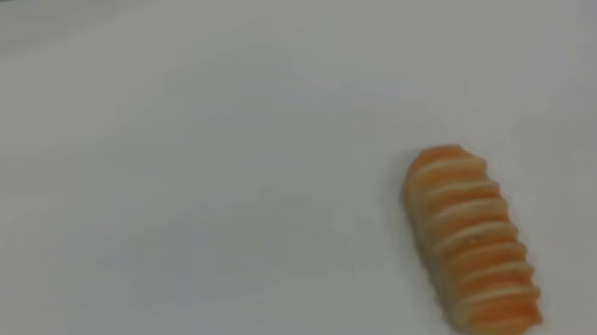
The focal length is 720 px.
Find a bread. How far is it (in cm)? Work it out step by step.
Position in the image: (472, 243)
Edges: (425, 264), (514, 225)
Size in pixels = sqrt((514 - 425)**2 + (264 - 225)**2) = 97 px
Real size ~ 6.2 cm
Depth = focal length * real size / size in pixels = 720 * 6.2 / 97 = 46.0 cm
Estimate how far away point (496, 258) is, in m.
0.452
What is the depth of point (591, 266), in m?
0.486
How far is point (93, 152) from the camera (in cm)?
55.1
